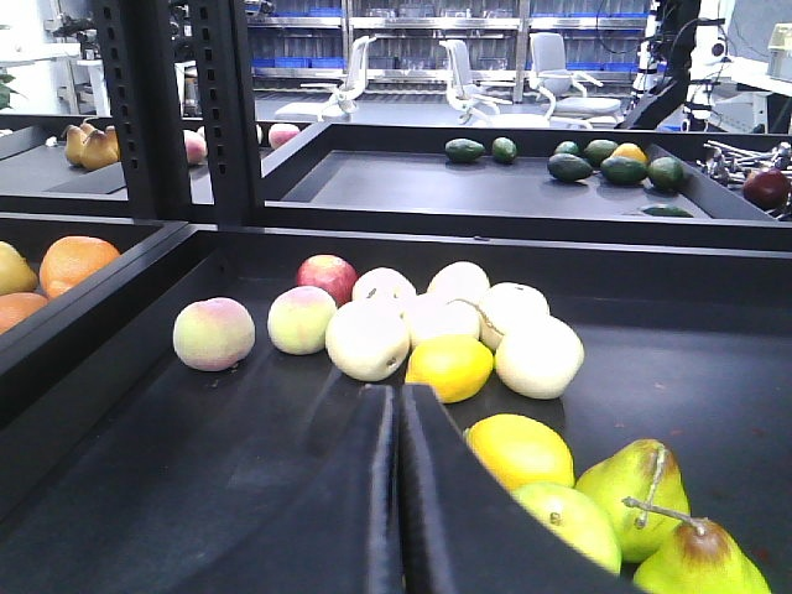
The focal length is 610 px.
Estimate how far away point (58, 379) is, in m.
0.578
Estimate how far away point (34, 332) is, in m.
0.582
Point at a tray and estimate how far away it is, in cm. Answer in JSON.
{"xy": [683, 327], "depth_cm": 74.2}
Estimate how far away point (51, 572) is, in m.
0.418
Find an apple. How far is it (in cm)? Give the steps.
Location: (301, 312)
Endpoints: (288, 353), (310, 286)
Size in the image = √((310 - 288)² + (353 - 286)²) = 71 px
Actual size ≈ 7.8 cm
Distance = focal length · actual size / size in the image = 610 · 7.8 / 71 = 67.0 cm
